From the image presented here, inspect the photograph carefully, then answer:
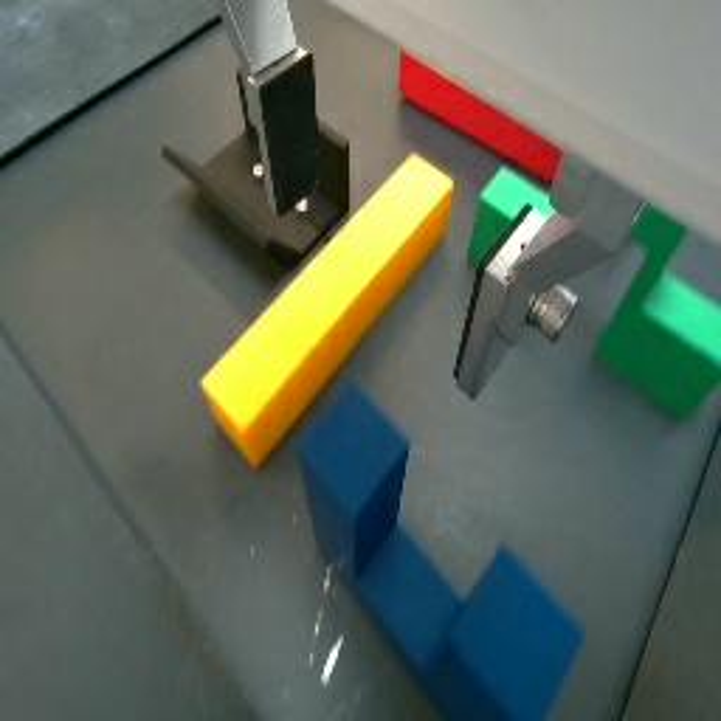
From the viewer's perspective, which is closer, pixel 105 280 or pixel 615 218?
pixel 615 218

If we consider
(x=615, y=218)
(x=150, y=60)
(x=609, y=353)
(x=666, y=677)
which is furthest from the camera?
(x=150, y=60)

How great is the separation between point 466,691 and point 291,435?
15.6 cm

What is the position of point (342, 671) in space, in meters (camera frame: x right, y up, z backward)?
(-0.005, -0.117, -0.219)

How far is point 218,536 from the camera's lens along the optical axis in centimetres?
24.9

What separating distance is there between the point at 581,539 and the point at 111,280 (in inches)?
13.60

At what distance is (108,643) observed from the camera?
0.194m

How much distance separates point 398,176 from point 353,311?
0.305 ft

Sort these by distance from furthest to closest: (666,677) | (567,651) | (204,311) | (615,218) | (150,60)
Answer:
(150,60) > (204,311) > (666,677) > (567,651) > (615,218)

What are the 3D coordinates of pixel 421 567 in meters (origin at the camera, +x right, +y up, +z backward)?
(0.032, -0.073, -0.206)

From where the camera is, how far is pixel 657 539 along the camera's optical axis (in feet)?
0.796

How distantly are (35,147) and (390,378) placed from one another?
0.373m

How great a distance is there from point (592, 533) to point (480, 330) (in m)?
0.177

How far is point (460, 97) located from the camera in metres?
0.379

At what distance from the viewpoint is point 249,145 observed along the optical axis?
0.386 meters

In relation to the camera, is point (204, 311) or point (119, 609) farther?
point (204, 311)

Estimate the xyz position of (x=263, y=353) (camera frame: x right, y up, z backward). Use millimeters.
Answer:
(-52, 3, -255)

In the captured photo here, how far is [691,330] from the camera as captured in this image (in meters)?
0.248

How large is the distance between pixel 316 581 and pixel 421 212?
0.190 meters

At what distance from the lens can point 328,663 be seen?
0.724ft

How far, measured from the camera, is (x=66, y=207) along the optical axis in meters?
0.368

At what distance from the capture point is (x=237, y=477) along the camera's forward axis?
26.3cm

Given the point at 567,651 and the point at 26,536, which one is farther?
the point at 26,536
